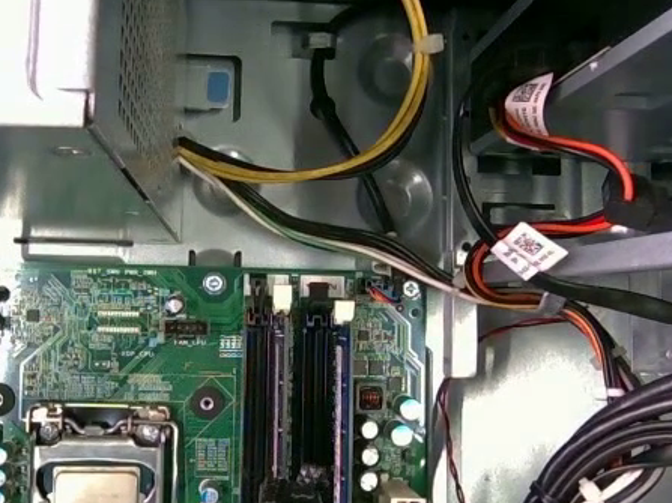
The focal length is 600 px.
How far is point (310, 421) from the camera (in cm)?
21.0
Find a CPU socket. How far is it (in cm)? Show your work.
Location: (102, 460)
Endpoints: (31, 498), (174, 499)
Size in pixels = sqrt((174 - 31)^2 + (499 - 498)^2) = 143 px
Physical size ≈ 5.0 cm
Depth = focal length * physical size / size in pixels = 600 * 5.0 / 143 = 21.0 cm
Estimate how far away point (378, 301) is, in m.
0.22
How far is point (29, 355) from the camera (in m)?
0.22
